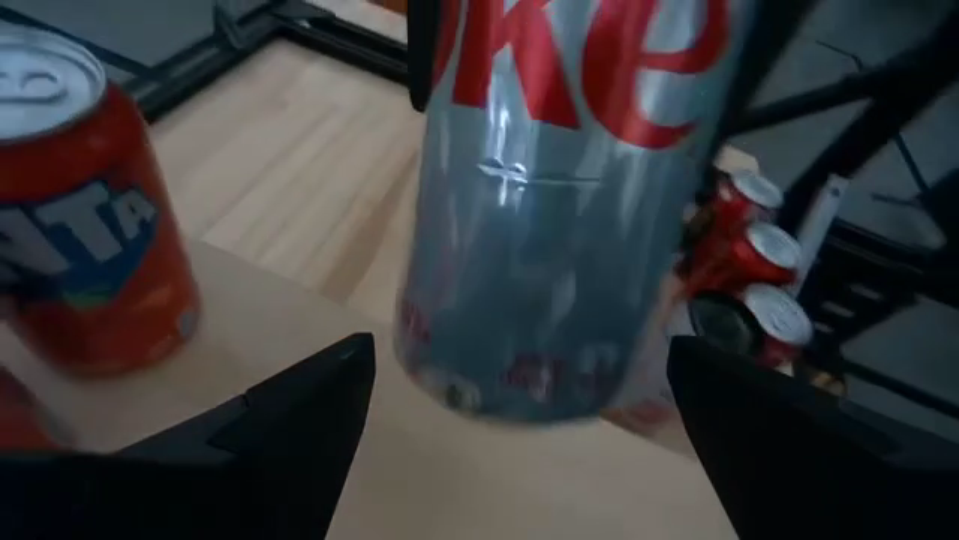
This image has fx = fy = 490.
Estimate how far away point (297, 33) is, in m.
0.652
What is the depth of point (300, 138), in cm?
54.2
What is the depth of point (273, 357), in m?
0.229
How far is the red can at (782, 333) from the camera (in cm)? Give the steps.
Real size: about 6.2 cm
Edges: (770, 285), (789, 362)
Apparent size = sqrt((789 - 770)^2 + (362 - 285)^2) = 79 px
Depth = focal length * real size / apparent size = 490 * 6.2 / 79 = 38.5 cm
